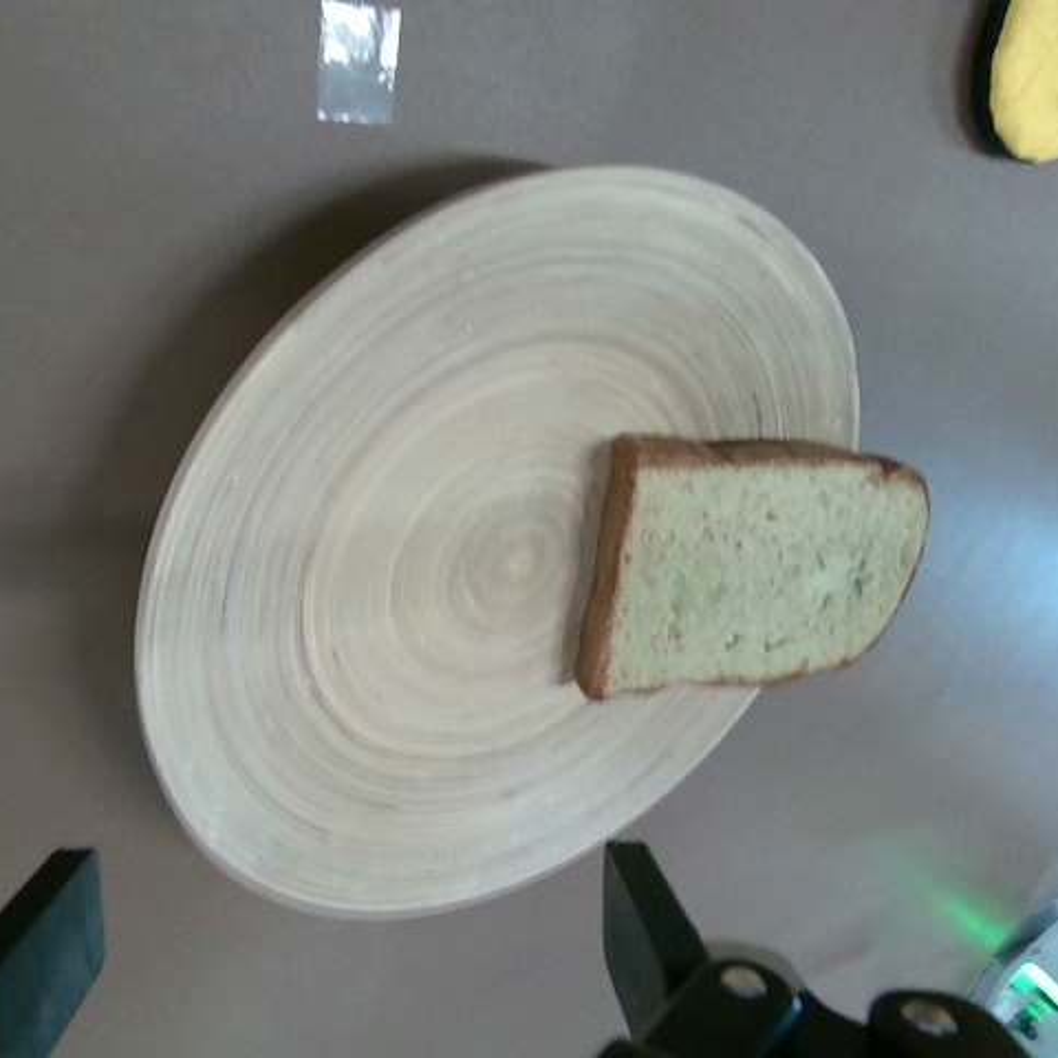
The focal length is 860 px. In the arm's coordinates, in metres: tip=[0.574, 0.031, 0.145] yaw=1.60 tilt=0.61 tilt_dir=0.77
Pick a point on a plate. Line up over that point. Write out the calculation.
Plate: pixel (426, 598)
Where the gripper would land: (213, 583)
Gap right in the picture ≈ 0.080 m
Gap up in the picture ≈ -0.041 m
Picture right, in the arm's axes = (cos(yaw), sin(yaw)) = (cos(1.60), sin(1.60)) = (-0.029, 1.000)
Picture up, in the arm's axes = (-sin(yaw), cos(yaw)) = (-1.000, -0.029)
Move = gap right × picture right + gap up × picture up = 0.080 × (-0.029, 1.000) + (-0.041) × (-1.000, -0.029) = (0.039, 0.081) m
New position = tip + move = (0.574, 0.031) + (0.039, 0.081) = (0.613, 0.112) m
Distance to move = √(0.039² + 0.081²) = 0.090 m
Lined up to begin with (within 0.02 m)? 0.090 ≥ 0.02, so no
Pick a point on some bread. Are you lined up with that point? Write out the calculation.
Bread: pixel (754, 569)
Where the gripper would land: (213, 583)
Gap right in the picture ≈ 0.210 m
Gap up in the picture ≈ -0.047 m
Picture right, in the arm's axes = (cos(yaw), sin(yaw)) = (cos(1.60), sin(1.60)) = (-0.029, 1.000)
Picture up, in the arm's axes = (-sin(yaw), cos(yaw)) = (-1.000, -0.029)
Move = gap right × picture right + gap up × picture up = 0.210 × (-0.029, 1.000) + (-0.047) × (-1.000, -0.029) = (0.041, 0.211) m
New position = tip + move = (0.574, 0.031) + (0.041, 0.211) = (0.615, 0.242) m
Distance to move = √(0.041² + 0.211²) = 0.215 m
Lined up (within 0.02 m)? 0.215 ≥ 0.02, so no
